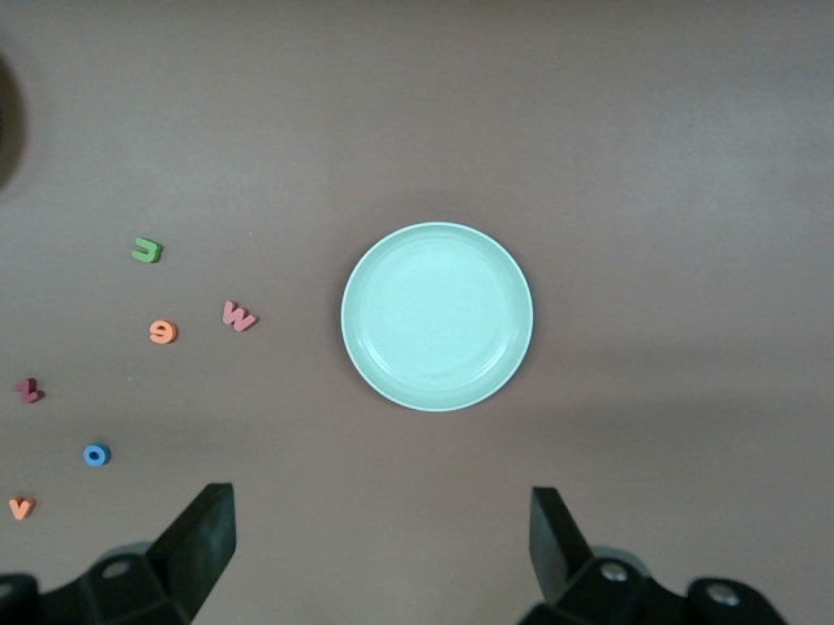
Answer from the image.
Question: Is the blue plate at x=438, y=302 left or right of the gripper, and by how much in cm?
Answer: right: 3.4

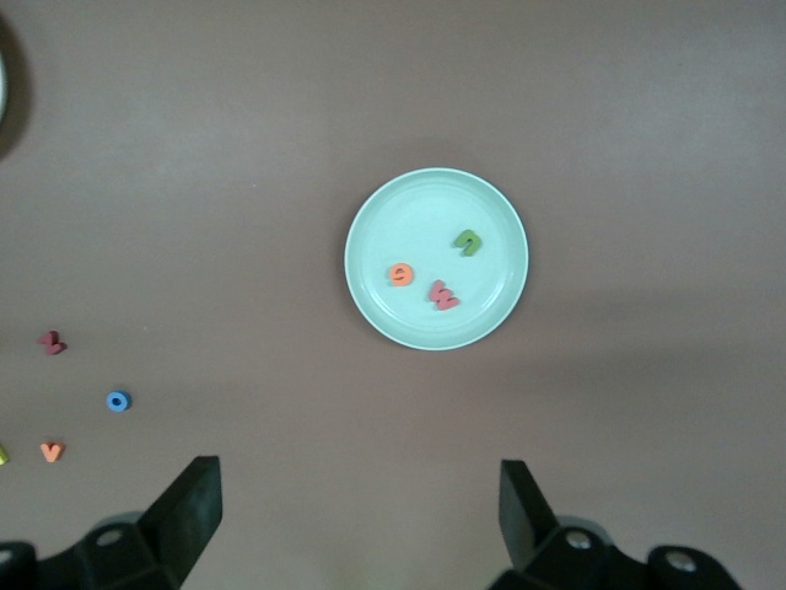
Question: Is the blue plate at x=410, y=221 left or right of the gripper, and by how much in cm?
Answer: right: 3.1

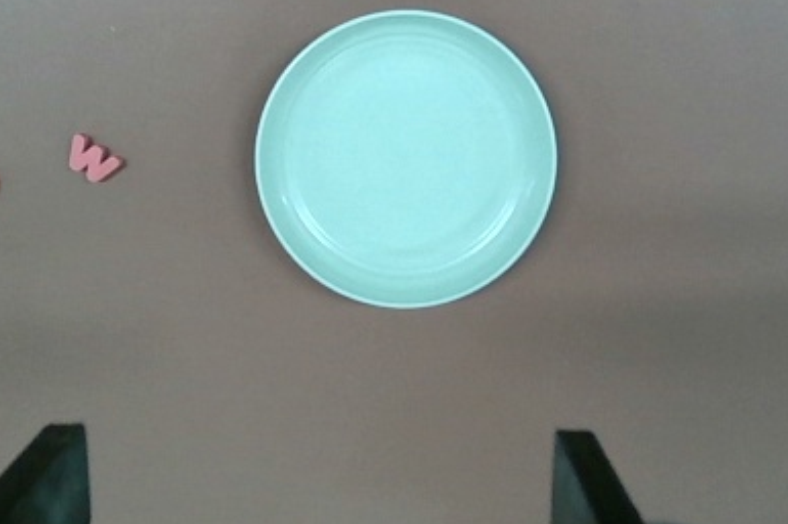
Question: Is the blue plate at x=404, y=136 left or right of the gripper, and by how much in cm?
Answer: right: 3.1

